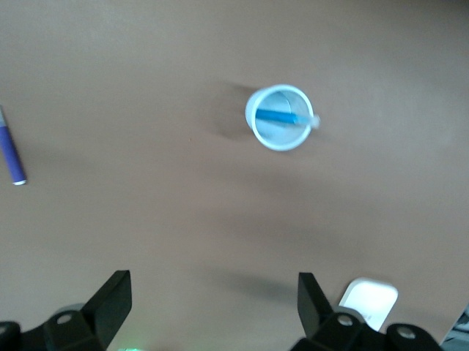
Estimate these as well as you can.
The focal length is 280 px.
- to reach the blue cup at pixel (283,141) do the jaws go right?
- Yes
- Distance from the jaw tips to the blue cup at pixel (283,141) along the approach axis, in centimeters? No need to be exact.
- Close to 29 centimeters.
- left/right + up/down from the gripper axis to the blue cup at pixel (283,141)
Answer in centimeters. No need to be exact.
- It's 9 centimeters right and 8 centimeters up.
